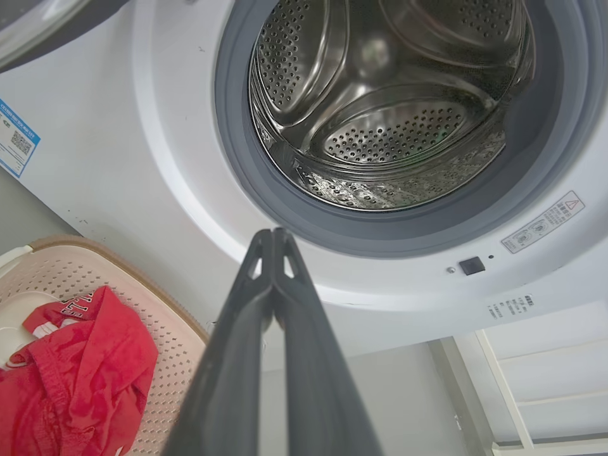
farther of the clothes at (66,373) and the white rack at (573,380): white rack
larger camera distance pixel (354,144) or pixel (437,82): pixel (354,144)
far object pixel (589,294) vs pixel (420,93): pixel (420,93)
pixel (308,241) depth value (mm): 412
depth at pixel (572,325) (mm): 1547
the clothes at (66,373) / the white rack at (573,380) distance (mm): 2097
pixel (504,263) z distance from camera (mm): 376
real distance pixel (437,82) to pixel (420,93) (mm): 34
